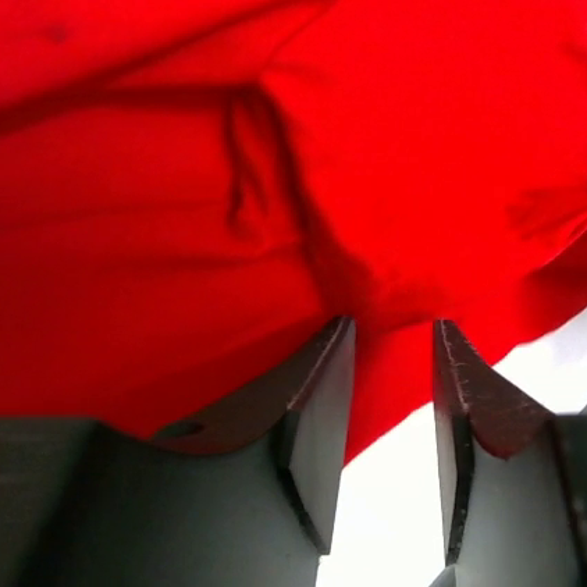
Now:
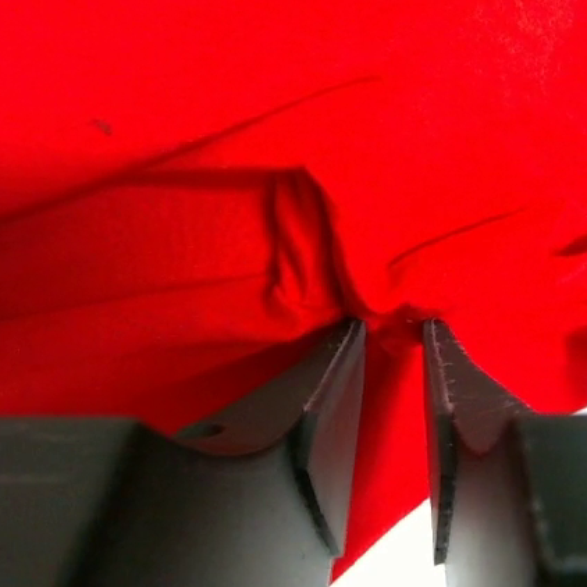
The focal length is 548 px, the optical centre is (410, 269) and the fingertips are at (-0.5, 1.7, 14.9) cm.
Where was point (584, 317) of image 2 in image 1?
[549, 256]
